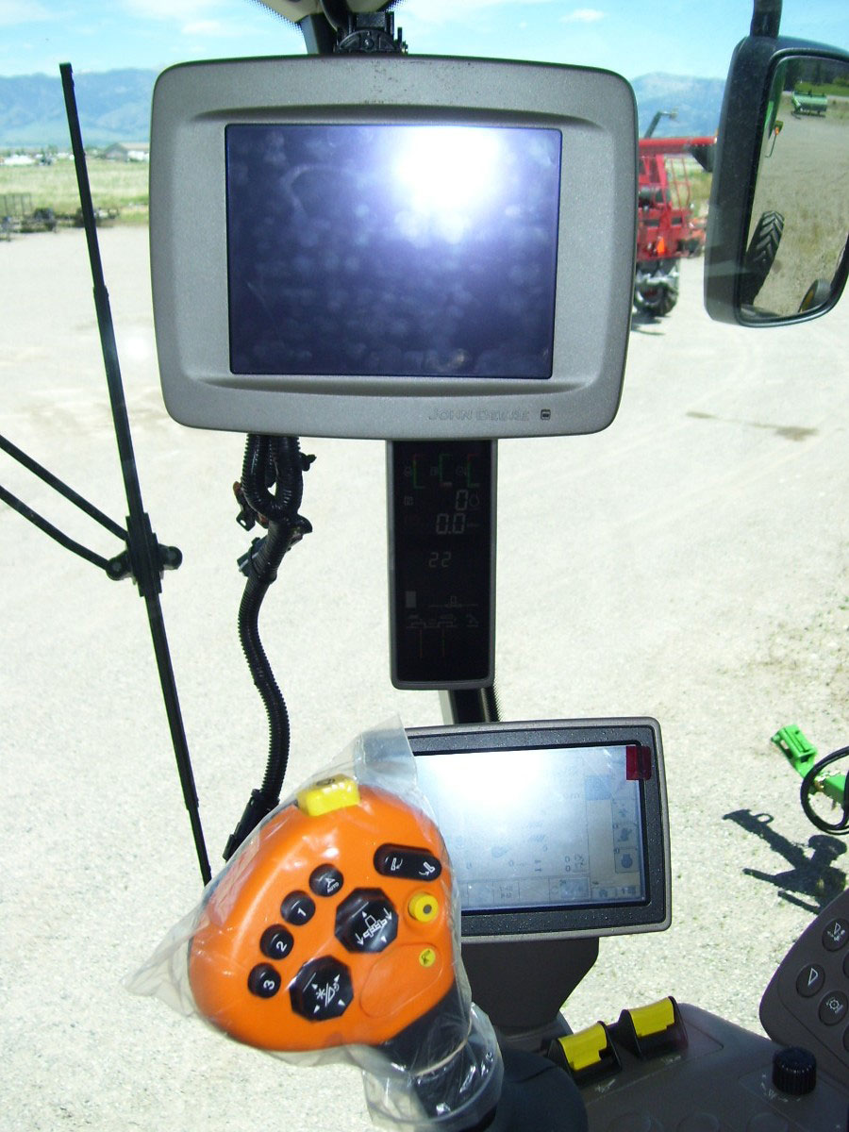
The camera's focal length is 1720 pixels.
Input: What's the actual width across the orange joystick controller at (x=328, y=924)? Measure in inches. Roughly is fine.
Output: Just about 5 in.
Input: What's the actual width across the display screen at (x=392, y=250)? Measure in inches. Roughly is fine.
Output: Just about 8 in.
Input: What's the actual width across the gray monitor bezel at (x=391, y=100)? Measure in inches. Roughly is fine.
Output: Just about 11 in.
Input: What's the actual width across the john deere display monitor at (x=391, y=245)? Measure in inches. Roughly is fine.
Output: Just about 11 in.
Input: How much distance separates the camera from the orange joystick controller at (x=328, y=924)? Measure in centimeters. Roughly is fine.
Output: Its depth is about 87 cm.
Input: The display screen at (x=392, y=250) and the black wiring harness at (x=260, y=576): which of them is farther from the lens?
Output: The black wiring harness is the farther one.
